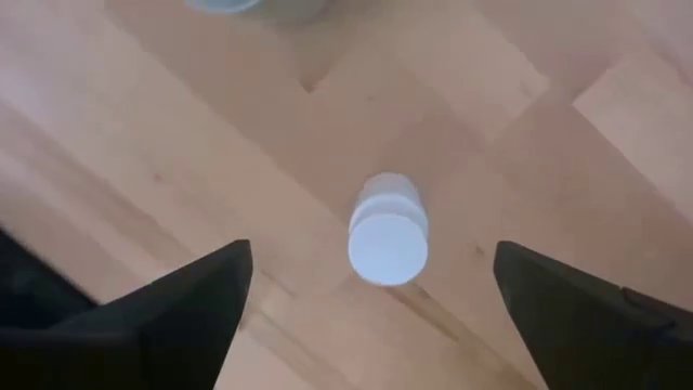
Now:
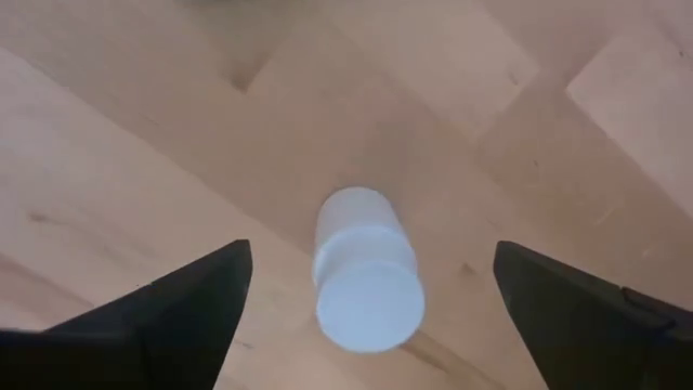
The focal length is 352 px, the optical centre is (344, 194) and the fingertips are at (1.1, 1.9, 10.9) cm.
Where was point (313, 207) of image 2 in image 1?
[355, 187]
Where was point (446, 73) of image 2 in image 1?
[469, 85]
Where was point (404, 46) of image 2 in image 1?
[437, 63]
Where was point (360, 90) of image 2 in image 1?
[399, 96]
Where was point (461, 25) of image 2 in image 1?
[484, 48]
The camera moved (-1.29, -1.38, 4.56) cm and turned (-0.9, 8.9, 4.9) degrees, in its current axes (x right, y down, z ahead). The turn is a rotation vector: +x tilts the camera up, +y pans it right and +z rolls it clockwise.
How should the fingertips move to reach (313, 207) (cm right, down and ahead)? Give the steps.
In image 1: (355, 187)
Lens distortion: small
Corrected for the turn = (355, 187) rotated by (0.9, -8.9, -4.9) degrees = (299, 183)
Shift in y = 183 − 207 = -24 px
Pixels from centre = 183 − 194 = -11 px
Depth = (focal length × move down − pixels from centre × move ahead) ÷ shift = (352 × (-1.38) − (-11) × 4.56) ÷ (-24) = (-485.76 − (-50.16)) ÷ (-24) = -435.6 ÷ (-24) = 18.2 cm
Right of the camera = (x − centre x) × depth ÷ focal length = (313 − 344) × 18.2 ÷ 352 = -1.6 cm
Down from the camera = (y − centre y) × depth ÷ focal length = (207 − 194) × 18.2 ÷ 352 = 0.7 cm
From the fingertips = (right, down, depth) − fingertips = (-1.6, 0.7, 18.2) − (1.1, 1.9, 10.9) = (-2.7, -1.2, 7.3) cm
Between the fingers? no
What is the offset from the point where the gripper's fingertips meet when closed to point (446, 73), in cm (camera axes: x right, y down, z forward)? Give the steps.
In image 1: (469, 85)
Lens distortion: small
Corrected for the turn = (469, 85) rotated by (0.9, -8.9, -4.9) degrees = (401, 76)
Shift in x = 401 − 446 = -45 px
Pixels from centre = 401 − 344 = 57 px
Depth = (focal length × move right − pixels from centre × move ahead) ÷ shift = (352 × (-1.29) − 57 × 4.56) ÷ (-45) = (-454.08 − 259.92) ÷ (-45) = -714 ÷ (-45) = 15.9 cm
Right of the camera = (x − centre x) × depth ÷ focal length = (446 − 344) × 15.9 ÷ 352 = 4.6 cm
Down from the camera = (y − centre y) × depth ÷ focal length = (73 − 194) × 15.9 ÷ 352 = -5.5 cm
From the fingertips = (right, down, depth) − fingertips = (4.6, -5.5, 15.9) − (1.1, 1.9, 10.9) = (3.5, -7.4, 5.0) cm
Between the fingers? no
